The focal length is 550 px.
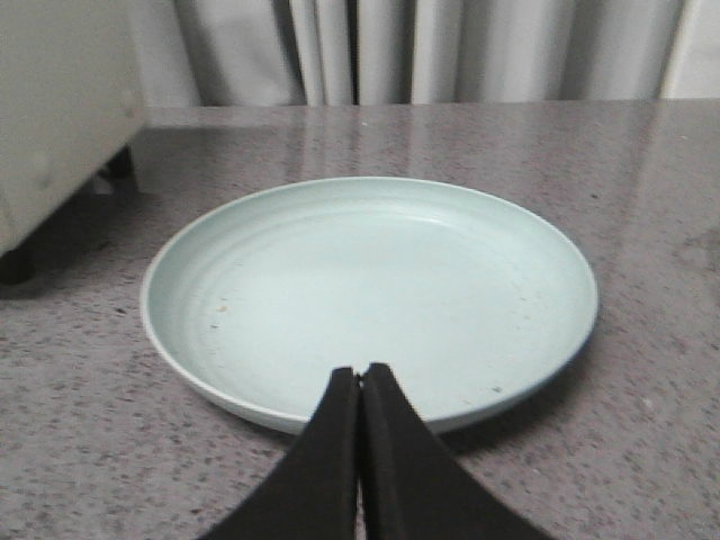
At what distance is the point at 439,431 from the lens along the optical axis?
0.186 metres

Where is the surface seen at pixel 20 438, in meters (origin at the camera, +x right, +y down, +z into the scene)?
(-0.128, 0.067, 0.206)

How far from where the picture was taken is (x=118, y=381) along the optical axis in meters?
0.231

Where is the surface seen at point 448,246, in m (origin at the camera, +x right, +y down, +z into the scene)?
(0.048, -0.006, 0.312)

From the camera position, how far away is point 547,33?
539 millimetres

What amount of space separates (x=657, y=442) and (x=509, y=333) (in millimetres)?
71

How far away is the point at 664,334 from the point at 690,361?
19 mm

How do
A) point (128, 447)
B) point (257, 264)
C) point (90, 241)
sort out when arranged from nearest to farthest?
point (128, 447)
point (257, 264)
point (90, 241)

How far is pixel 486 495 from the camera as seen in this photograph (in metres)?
0.070

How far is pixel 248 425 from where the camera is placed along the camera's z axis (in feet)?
0.688

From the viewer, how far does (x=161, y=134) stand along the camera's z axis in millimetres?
508

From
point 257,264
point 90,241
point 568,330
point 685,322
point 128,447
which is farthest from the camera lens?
point 90,241

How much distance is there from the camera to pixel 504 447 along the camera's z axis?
0.654 feet

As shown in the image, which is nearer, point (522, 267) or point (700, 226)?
point (522, 267)

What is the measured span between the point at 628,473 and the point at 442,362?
3.05 inches

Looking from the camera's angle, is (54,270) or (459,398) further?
(54,270)

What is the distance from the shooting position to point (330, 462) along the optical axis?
0.077 m

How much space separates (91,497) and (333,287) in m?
0.140

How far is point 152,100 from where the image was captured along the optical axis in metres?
0.586

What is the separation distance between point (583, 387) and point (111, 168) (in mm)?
358

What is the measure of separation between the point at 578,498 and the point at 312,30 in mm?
498

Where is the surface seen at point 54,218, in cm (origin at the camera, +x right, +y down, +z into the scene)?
(-20.2, -2.6, 36.1)

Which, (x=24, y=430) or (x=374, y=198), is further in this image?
(x=374, y=198)
